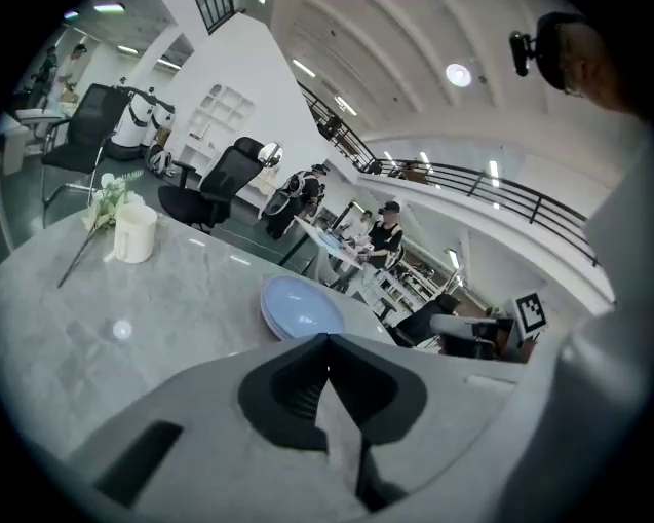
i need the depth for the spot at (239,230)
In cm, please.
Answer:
223.1 cm
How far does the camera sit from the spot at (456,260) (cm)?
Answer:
377.7 cm
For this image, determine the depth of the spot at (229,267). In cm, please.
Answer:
38.9 cm
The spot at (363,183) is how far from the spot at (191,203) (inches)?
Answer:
201.9 in
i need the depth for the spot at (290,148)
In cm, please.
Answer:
287.1 cm
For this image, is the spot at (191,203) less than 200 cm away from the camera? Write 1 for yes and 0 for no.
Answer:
1
